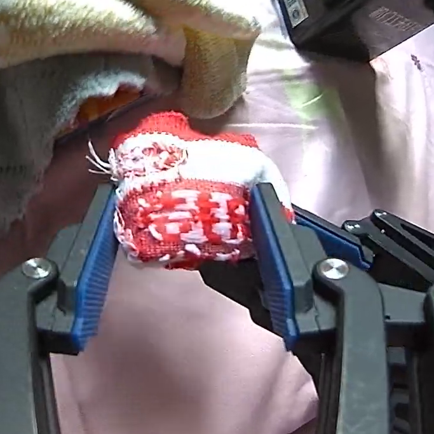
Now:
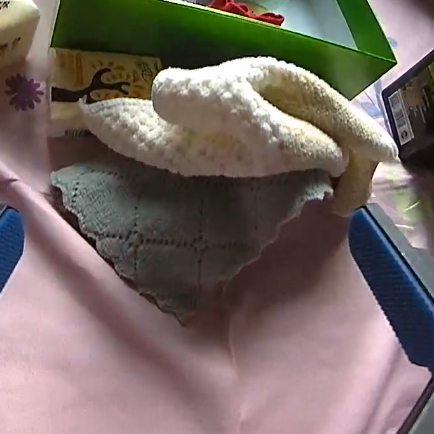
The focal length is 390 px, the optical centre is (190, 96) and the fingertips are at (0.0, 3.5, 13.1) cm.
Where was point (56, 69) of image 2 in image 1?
out of view
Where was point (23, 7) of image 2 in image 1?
out of view
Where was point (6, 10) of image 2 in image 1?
out of view
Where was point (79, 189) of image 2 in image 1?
out of view
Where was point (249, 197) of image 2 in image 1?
[15, 101]
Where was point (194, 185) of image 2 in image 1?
out of view
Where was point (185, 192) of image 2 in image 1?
out of view
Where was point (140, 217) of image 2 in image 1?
out of view
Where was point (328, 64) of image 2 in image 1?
out of view
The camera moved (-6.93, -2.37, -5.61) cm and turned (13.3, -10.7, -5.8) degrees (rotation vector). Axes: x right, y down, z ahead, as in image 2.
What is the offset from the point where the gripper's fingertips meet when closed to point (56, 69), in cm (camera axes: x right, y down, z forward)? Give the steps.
In image 1: out of view, so can't triangulate
Depth ≈ 21.8 cm
Right of the camera ≈ -7.9 cm
Down from the camera ≈ -1.6 cm
Offset = (right, down, depth) − fingertips = (-7.9, -1.6, 21.8) − (0.0, 3.5, 13.1) = (-7.9, -5.1, 8.7) cm
Between the fingers? no
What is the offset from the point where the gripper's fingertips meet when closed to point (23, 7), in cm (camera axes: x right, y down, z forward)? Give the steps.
In image 1: out of view, so can't triangulate
Depth ≈ 20.0 cm
Right of the camera ≈ -9.3 cm
Down from the camera ≈ -5.0 cm
Offset = (right, down, depth) − fingertips = (-9.3, -5.0, 20.0) − (0.0, 3.5, 13.1) = (-9.3, -8.5, 6.9) cm
Between the fingers? no
